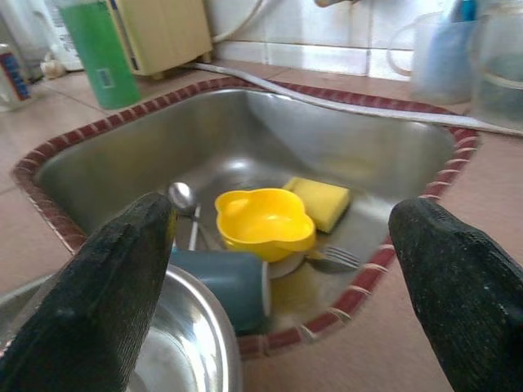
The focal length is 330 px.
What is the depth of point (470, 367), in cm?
6.6
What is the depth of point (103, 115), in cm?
45.8
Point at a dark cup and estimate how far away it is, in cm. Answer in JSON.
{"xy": [225, 278], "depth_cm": 29.6}
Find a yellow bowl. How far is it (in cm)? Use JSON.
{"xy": [264, 218], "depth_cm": 41.8}
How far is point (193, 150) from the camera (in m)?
0.540
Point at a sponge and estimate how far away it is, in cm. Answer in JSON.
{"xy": [319, 201], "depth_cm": 44.3}
